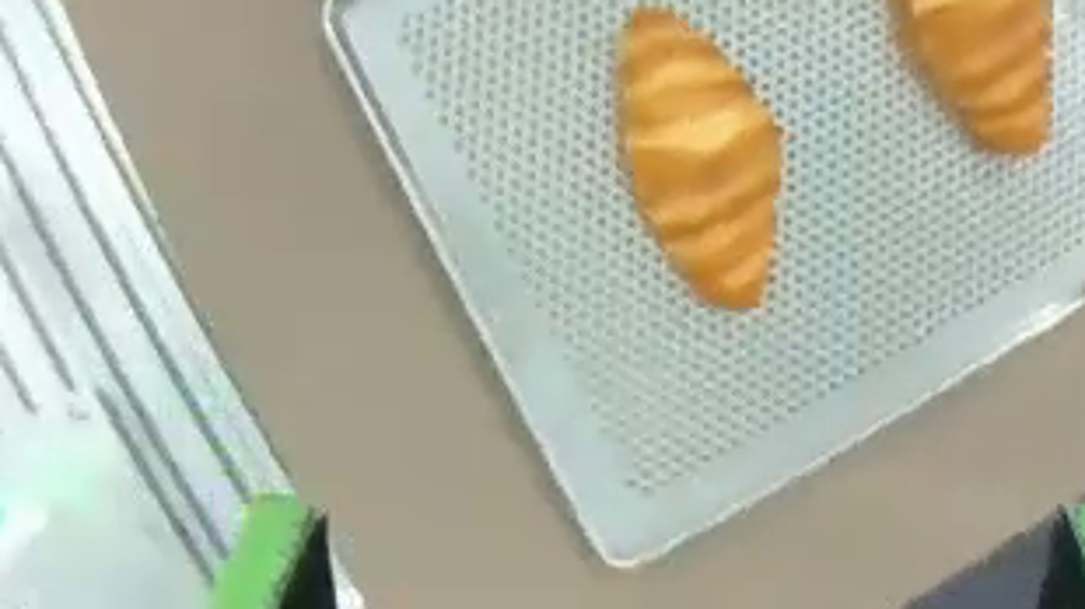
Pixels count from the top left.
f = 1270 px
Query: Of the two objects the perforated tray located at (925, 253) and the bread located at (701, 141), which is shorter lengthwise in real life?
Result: bread
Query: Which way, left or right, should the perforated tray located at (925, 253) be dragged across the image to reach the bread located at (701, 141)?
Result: left
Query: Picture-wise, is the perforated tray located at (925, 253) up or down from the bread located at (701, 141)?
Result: down
